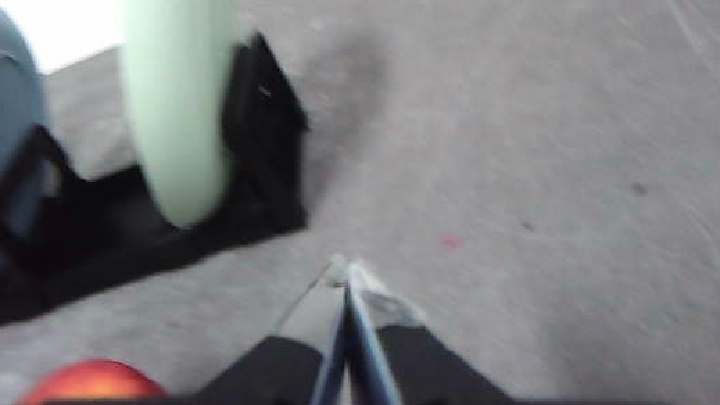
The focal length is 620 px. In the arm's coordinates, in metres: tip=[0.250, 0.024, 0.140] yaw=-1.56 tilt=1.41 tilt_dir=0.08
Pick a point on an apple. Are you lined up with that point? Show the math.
Apple: pixel (97, 377)
Going straight down, the gripper lands: below the image
Error right in the image ≈ -0.128 m
Error up in the image ≈ 0.063 m
Image right, in the arm's axes = (cos(yaw), sin(yaw)) = (cos(-1.56), sin(-1.56)) = (0.011, -1.000)
Image up, in the arm's axes = (-sin(yaw), cos(yaw)) = (1.000, 0.011)
Move = error right · image right + error up · image up = -0.128 · (0.011, -1.000) + 0.063 · (1.000, 0.011) = (0.062, 0.129) m
Goal = tip + move = (0.250, 0.024) + (0.062, 0.129) = (0.312, 0.153) m
Distance to move = √(0.062² + 0.129²) = 0.143 m
Lined up (within 0.02 m)? 0.143 ≥ 0.02, so no
